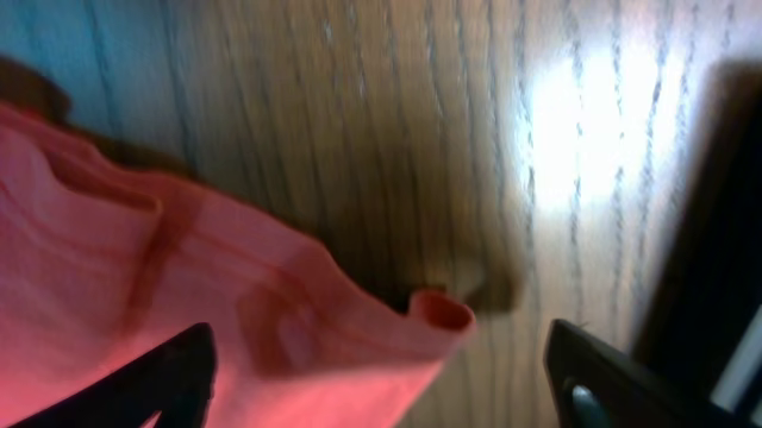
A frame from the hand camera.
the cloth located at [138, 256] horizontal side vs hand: left
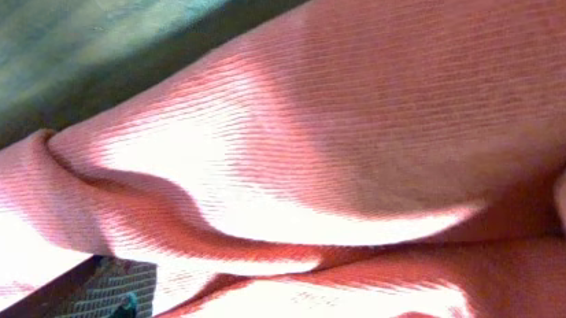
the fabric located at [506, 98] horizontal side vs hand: right
